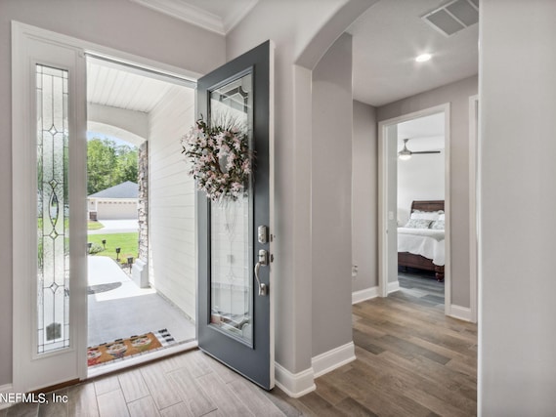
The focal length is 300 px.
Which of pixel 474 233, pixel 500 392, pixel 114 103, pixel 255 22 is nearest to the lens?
pixel 500 392

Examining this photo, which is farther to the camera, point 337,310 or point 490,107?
point 337,310

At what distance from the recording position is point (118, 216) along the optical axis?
6.11 m

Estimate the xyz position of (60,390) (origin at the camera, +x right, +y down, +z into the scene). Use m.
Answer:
(-1.46, 1.22, 1.99)

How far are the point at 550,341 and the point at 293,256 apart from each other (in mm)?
1274

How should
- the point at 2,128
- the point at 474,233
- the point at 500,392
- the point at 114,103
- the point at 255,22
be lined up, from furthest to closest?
the point at 114,103, the point at 474,233, the point at 255,22, the point at 2,128, the point at 500,392

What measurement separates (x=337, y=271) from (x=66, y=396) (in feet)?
6.71

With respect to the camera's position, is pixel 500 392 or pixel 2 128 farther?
pixel 2 128

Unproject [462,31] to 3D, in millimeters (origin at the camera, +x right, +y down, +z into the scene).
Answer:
(1536, -1472, 2538)

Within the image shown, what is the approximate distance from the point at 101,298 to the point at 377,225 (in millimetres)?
4067

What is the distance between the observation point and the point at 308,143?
2037mm

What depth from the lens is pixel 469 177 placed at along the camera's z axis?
3430 mm

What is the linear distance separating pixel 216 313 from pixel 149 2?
252 centimetres

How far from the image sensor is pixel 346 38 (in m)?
2.51

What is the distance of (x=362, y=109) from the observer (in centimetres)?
424

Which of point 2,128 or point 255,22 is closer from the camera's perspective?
point 2,128

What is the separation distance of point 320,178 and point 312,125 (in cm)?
40

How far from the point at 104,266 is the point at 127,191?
1.48m

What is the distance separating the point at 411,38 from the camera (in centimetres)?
266

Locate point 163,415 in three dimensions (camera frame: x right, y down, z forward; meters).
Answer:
(-0.68, 1.23, 1.78)

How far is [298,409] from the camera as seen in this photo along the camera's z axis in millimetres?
1838

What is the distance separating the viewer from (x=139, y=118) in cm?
490

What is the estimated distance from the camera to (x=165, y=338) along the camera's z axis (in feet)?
9.83
